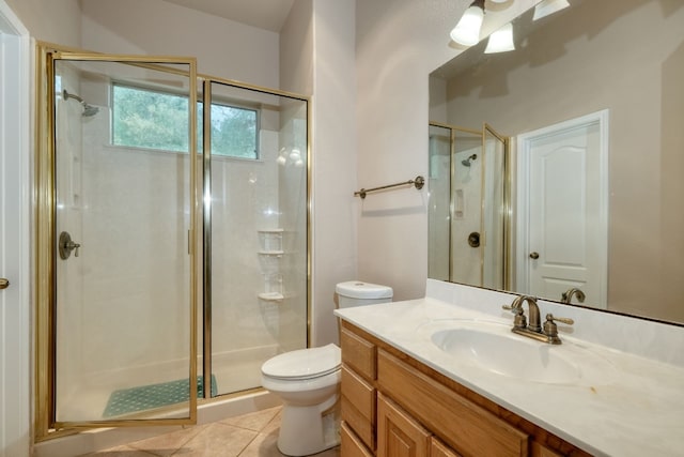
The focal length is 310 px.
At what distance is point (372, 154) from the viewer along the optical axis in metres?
2.10

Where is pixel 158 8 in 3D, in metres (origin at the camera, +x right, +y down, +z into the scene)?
(-1.46, -1.75, 2.43)

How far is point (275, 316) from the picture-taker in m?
2.65

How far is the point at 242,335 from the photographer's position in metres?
2.63

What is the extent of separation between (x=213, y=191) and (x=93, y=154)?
80cm

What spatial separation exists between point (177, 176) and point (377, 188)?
1.53 metres

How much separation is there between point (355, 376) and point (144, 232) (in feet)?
6.40

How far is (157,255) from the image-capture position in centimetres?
233

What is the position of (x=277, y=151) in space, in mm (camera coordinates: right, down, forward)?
(-572, -681, 2701)

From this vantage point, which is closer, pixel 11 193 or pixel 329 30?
pixel 11 193

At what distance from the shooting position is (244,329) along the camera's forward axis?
2.65 metres

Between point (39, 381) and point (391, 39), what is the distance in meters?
2.69

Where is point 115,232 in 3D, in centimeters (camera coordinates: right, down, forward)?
(-158, 3, 213)

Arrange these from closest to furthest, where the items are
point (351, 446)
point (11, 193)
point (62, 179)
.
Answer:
1. point (351, 446)
2. point (11, 193)
3. point (62, 179)

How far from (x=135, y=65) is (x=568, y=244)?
2397mm

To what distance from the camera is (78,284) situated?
1917mm

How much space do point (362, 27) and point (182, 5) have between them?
1546mm

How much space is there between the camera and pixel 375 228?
2070 millimetres

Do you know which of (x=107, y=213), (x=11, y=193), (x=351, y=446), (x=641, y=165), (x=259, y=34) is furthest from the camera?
(x=259, y=34)

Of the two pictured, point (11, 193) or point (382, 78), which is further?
point (382, 78)

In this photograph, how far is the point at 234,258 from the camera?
266 cm

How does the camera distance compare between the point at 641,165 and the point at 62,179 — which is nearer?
the point at 641,165

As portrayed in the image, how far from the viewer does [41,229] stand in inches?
61.1
